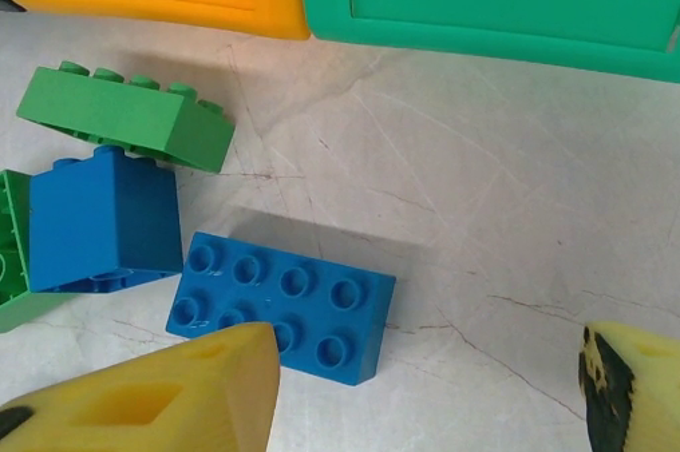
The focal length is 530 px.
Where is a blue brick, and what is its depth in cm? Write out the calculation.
Position in the image: (325, 309)
Opposite edges: (179, 286), (382, 333)
Span in pixels = √((382 - 179)² + (333 - 286)²) = 208 px
Physical span ≈ 6.5 cm
Distance = focal length · physical span / span in pixels = 530 · 6.5 / 208 = 16.6 cm
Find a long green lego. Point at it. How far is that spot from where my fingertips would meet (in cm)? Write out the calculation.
Where the fingertips would meet: at (427, 349), depth ≈ 9.3 cm
Long green lego: at (165, 126), depth ≈ 16.7 cm
Ahead = object depth - fingertip depth = 16.7 - 9.3 = 7.4 cm
Right of the fingertips ≈ -8.2 cm
Down from the fingertips ≈ -4.3 cm
Distance = √(ahead² + right² + down²) = √(7.4² + (-8.2)² + (-4.3)²) = 11.9 cm
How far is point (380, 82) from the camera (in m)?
0.190
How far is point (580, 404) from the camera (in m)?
0.150
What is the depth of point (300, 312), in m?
0.153
